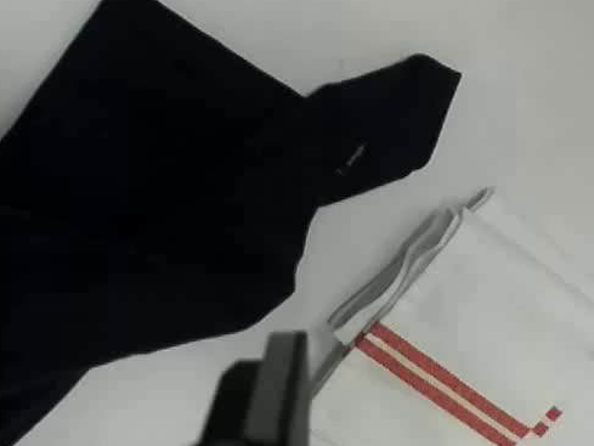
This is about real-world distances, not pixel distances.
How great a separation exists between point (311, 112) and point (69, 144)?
5.34 inches

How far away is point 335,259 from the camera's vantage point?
54.4cm

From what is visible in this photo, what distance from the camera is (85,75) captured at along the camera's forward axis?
0.503 m

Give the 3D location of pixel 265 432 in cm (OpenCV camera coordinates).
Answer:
(-0.4, 2.9, 12.5)

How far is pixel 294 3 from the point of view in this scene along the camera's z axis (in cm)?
49.1

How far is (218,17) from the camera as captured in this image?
1.625 ft

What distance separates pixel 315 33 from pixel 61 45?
137 mm

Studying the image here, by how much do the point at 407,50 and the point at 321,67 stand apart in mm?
49

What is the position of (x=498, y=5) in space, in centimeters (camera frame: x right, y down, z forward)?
(11.1, -12.0, 48.8)

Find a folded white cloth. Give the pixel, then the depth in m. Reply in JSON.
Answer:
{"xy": [477, 312], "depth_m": 0.547}

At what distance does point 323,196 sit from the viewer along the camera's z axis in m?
0.511

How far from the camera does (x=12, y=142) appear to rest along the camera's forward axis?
0.514 m

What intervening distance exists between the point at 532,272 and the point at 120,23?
27.9 centimetres

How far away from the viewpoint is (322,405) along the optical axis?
1.860 ft

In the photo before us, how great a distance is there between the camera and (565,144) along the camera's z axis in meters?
0.515
